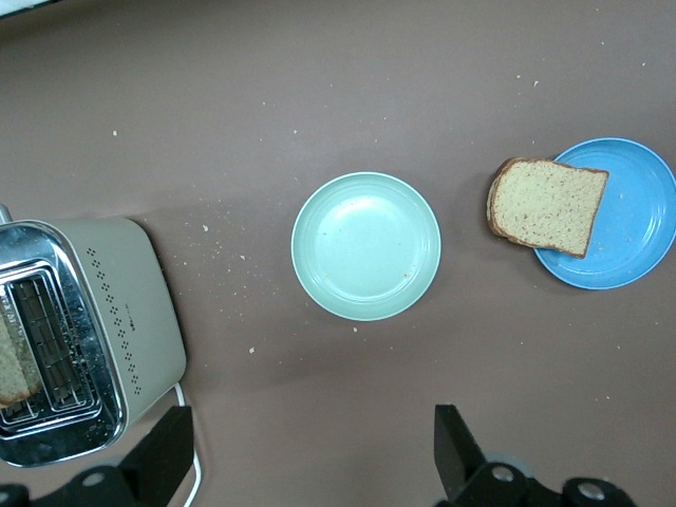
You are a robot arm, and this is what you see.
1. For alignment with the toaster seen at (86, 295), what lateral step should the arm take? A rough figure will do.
left 24 cm
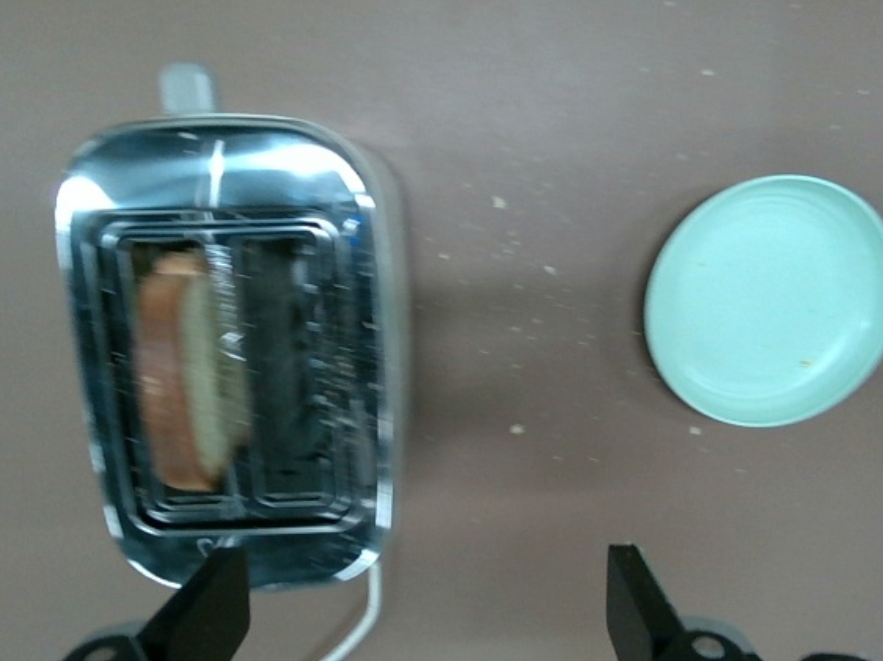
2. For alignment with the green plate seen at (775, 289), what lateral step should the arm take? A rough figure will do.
right 25 cm
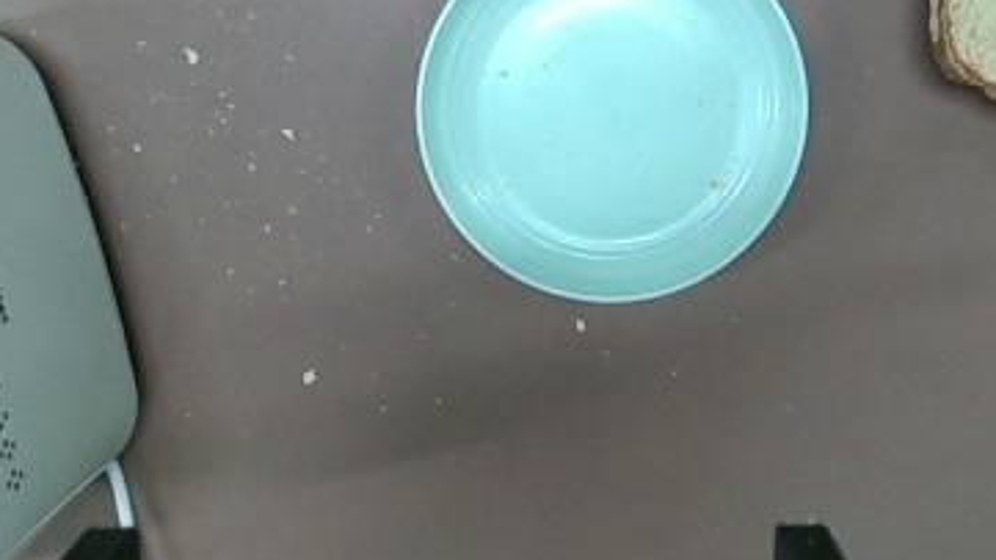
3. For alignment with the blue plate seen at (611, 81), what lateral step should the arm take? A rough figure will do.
right 5 cm
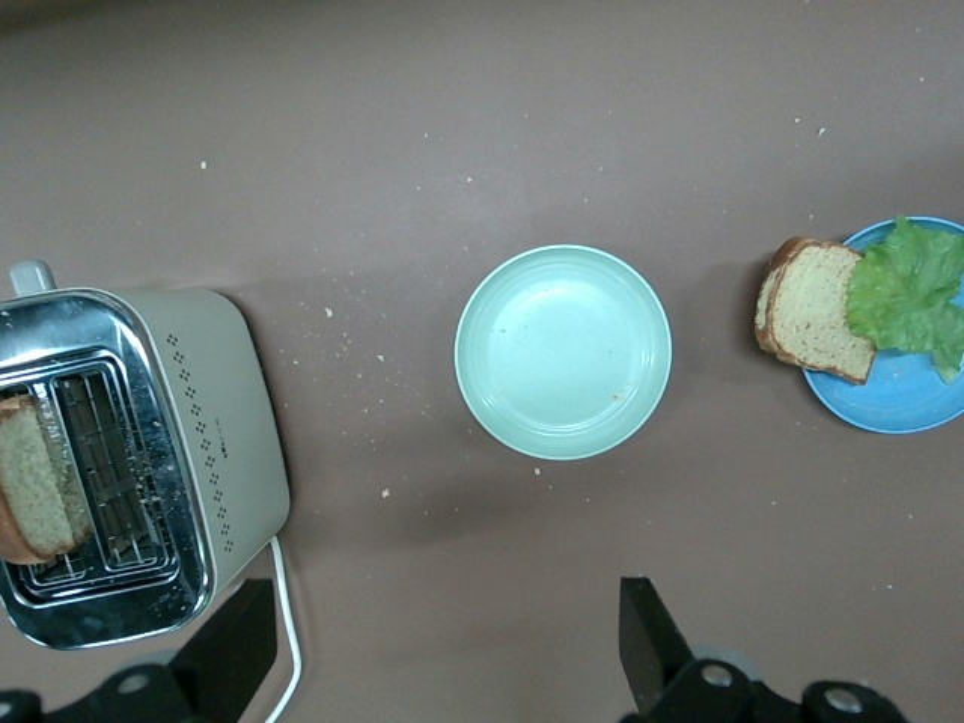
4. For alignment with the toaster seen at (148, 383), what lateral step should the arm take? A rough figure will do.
left 21 cm
